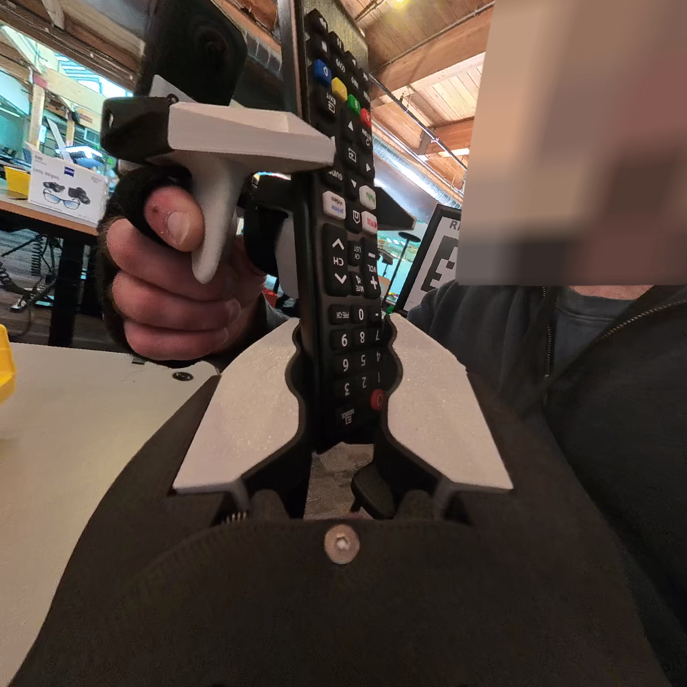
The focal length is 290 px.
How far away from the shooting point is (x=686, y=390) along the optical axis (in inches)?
7.40

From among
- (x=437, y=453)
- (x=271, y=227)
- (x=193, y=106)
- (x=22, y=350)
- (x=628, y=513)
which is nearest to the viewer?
(x=437, y=453)

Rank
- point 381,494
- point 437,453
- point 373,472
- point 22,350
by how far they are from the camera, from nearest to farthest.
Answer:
point 437,453 → point 381,494 → point 373,472 → point 22,350

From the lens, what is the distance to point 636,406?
0.204 metres

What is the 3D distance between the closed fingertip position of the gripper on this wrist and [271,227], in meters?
0.070

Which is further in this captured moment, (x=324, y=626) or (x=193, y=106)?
(x=193, y=106)

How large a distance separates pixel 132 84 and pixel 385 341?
7.072 metres

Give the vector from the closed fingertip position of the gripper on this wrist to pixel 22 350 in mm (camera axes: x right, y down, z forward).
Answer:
(-490, 21, 297)

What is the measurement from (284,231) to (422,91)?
4.742 metres

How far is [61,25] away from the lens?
4401mm

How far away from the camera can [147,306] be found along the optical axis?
0.142m

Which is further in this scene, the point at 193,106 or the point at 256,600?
the point at 193,106

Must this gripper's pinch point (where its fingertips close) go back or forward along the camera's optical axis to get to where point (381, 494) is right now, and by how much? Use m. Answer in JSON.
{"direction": "forward", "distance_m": 0.189}

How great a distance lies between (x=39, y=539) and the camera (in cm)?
23.0

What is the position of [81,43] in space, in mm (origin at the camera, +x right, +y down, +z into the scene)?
(-4113, -4708, 4517)

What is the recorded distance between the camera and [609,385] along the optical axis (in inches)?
8.79

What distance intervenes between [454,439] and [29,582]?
320mm

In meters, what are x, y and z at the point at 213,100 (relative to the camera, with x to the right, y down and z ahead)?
(-0.080, -0.149, 0.176)

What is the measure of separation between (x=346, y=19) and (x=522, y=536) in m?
0.172

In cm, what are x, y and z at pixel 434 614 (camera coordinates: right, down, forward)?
(1.3, 3.9, 4.1)

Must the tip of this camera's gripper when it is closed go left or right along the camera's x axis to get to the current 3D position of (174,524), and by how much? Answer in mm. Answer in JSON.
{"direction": "left", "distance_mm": 33}

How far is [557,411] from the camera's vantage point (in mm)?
245

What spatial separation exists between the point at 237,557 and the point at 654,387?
0.280 m

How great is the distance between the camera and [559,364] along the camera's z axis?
0.261 m

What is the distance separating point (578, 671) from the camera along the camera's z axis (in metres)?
0.037

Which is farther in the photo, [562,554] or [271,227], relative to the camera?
[271,227]

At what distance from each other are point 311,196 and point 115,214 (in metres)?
0.118
